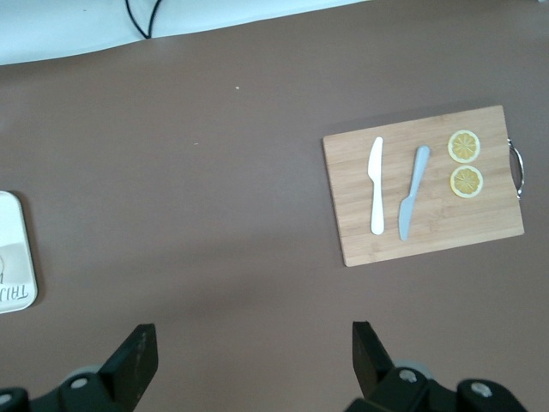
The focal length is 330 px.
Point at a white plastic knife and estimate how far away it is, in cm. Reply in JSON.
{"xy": [374, 163], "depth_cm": 58.6}
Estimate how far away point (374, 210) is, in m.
0.589
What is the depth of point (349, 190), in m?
0.589
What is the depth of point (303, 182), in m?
0.605
